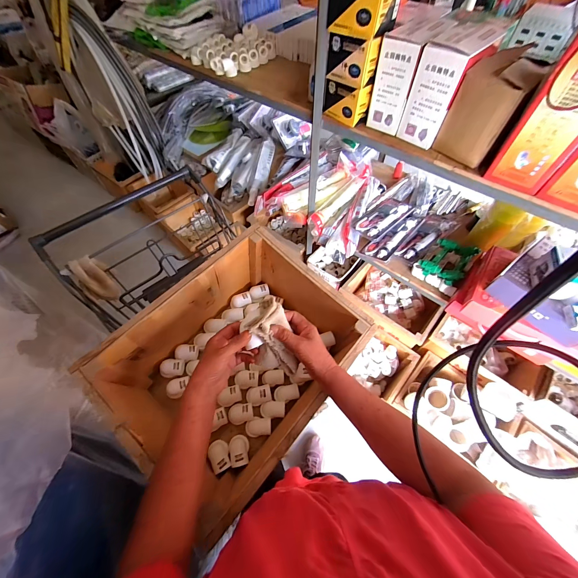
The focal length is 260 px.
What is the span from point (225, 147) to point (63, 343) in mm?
1151

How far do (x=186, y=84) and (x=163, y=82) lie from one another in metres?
0.129

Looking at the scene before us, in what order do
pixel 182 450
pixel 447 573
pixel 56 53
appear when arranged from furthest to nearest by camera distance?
pixel 56 53 → pixel 182 450 → pixel 447 573

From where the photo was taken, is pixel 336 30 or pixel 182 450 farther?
pixel 336 30

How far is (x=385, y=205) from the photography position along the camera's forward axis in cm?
118.8

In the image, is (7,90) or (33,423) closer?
(33,423)

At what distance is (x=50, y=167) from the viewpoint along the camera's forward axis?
6.429ft

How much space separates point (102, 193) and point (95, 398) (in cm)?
211.3

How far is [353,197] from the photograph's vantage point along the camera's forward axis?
3.921ft

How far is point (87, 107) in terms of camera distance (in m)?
1.380

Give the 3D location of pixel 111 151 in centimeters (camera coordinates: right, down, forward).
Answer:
(-108.1, -84.1, 161.2)

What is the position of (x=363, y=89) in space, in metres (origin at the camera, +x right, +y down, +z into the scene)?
(0.192, -0.514, 0.679)

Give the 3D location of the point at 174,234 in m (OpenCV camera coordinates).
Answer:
(-0.750, -0.359, 1.723)

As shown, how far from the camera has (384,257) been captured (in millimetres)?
1098

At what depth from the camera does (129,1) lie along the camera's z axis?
0.972 meters

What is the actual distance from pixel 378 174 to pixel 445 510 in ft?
4.659

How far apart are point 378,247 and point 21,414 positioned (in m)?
1.095

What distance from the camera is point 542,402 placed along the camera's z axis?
1125mm

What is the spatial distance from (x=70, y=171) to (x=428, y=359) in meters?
2.688

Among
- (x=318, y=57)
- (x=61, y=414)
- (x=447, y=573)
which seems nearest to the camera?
(x=447, y=573)

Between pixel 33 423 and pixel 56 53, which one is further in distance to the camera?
pixel 56 53

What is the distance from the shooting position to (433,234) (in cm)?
111.6

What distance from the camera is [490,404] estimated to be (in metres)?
1.172
